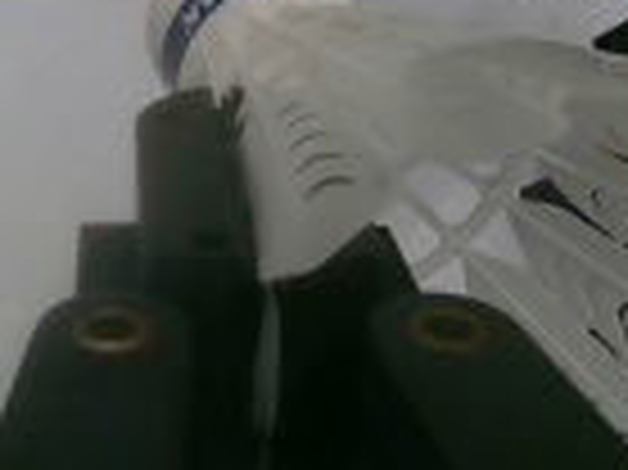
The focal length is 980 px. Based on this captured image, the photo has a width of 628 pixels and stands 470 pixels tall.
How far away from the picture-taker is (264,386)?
86 mm

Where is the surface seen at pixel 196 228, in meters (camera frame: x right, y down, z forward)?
(-0.010, -0.001, 0.086)

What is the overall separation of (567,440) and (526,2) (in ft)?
1.564

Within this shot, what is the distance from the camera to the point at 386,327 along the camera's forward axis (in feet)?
0.251

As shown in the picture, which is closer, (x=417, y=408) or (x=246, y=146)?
(x=417, y=408)

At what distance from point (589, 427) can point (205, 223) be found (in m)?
0.035

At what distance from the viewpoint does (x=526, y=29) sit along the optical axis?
20.13 inches

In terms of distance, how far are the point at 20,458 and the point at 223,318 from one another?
27mm

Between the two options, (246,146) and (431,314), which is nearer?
(431,314)

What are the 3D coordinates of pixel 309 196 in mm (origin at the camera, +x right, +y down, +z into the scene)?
(-1, -4, 92)

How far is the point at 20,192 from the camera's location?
33.3cm

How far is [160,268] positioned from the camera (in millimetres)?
82

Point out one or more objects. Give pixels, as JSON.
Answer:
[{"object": "held shuttlecock", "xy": [431, 115]}]

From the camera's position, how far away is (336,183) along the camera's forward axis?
0.093m

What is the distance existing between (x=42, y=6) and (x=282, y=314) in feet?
0.986

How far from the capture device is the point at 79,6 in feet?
1.185

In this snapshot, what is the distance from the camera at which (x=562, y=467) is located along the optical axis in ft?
0.209
